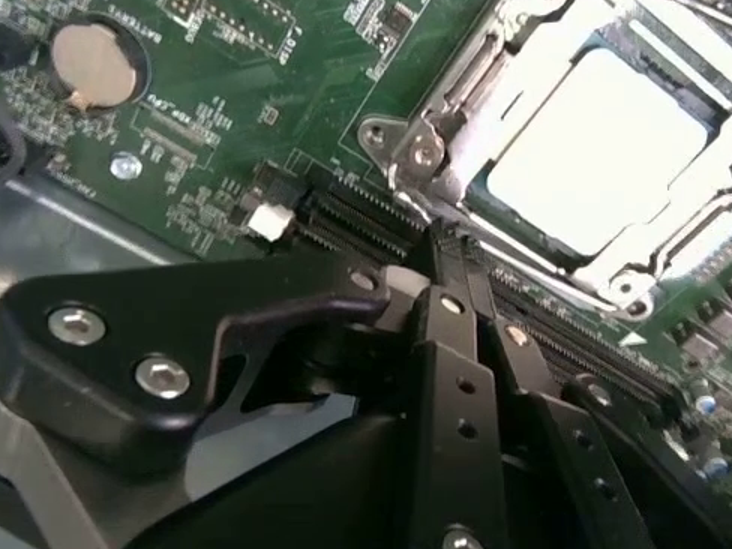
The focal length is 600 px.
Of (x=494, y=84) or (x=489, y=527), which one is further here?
(x=494, y=84)

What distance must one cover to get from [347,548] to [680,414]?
0.160m

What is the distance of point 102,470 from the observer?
6.9 centimetres

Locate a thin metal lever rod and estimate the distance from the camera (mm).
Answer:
(720, 20), 130 mm

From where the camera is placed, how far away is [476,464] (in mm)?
75

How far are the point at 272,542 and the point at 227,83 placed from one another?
0.121 metres

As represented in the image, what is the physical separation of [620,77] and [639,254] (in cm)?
5.0

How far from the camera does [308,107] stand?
0.154m

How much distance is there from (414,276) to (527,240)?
4.8 centimetres

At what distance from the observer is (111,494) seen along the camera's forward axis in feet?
0.220

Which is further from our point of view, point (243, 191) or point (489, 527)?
point (243, 191)

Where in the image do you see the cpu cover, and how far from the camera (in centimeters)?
(446, 110), 14.4 centimeters

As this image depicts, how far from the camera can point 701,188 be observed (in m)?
0.147

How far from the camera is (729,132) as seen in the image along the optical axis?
0.139 metres

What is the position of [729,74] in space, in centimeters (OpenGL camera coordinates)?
(8.6, 4.8, -13.6)

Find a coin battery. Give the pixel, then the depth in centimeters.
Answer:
(95,62), 14.8 centimeters

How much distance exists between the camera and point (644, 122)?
13.8 centimetres

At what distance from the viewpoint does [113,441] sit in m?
0.067

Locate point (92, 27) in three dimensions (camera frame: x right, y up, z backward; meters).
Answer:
(-0.063, 0.057, -0.143)

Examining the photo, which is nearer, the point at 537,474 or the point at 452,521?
the point at 452,521
